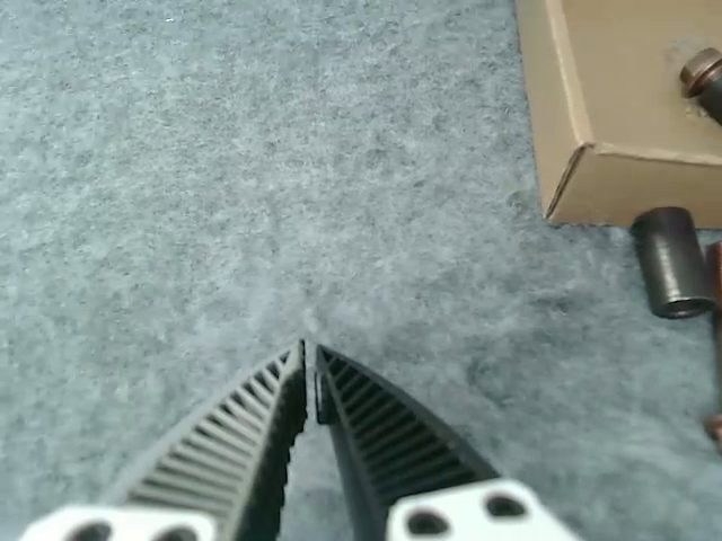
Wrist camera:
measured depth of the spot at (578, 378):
14.9 cm
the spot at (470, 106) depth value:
19.1 cm
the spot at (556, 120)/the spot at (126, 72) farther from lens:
The spot at (126, 72)
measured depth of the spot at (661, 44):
20.8 cm
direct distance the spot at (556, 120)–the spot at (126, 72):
17.0 cm
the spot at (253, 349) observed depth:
15.9 cm
